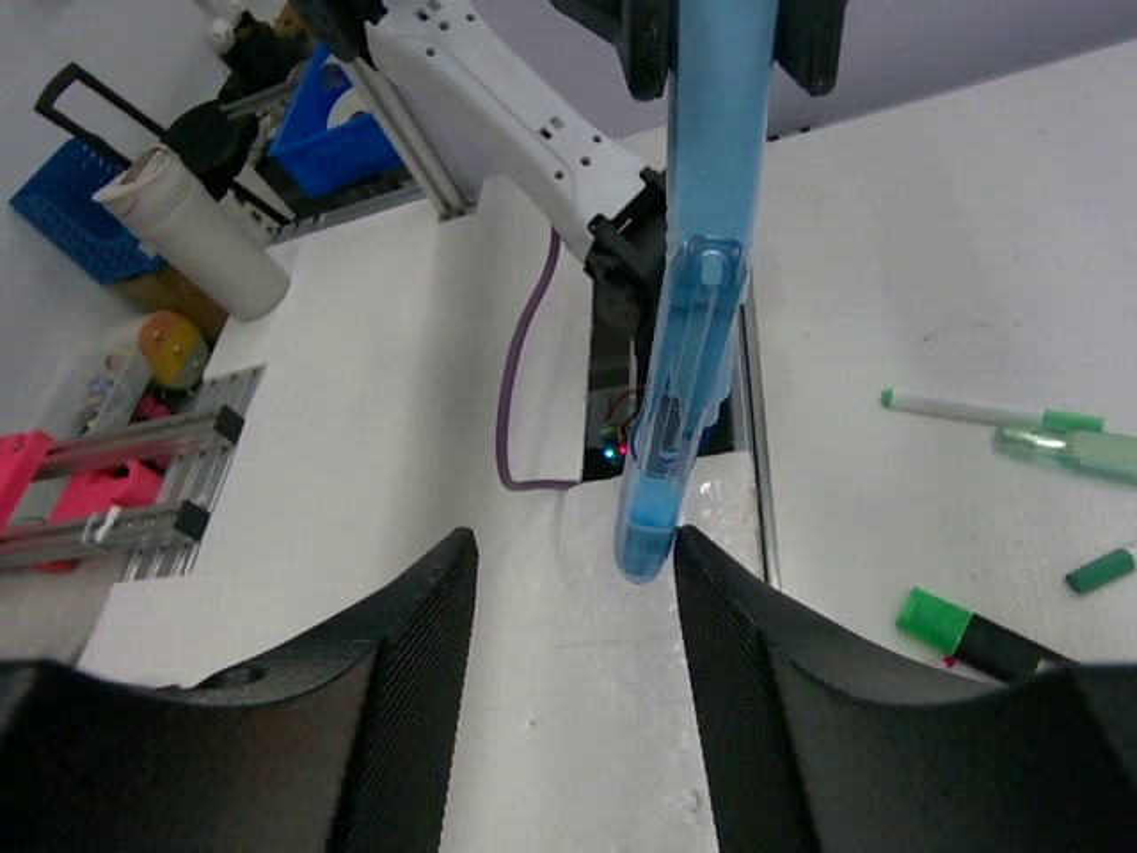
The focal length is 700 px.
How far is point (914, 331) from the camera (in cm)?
48.7
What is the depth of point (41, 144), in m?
2.123
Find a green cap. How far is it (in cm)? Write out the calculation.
Pixel: (933, 621)
Opposite edges: (923, 640), (943, 600)
Size in pixels = sqrt((943 - 923)^2 + (640 - 600)^2) = 45 px
Physical size: about 2.4 cm
Distance from the camera = focal length * physical size / size in pixels = 700 * 2.4 / 45 = 37.3 cm
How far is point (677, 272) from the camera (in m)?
0.105
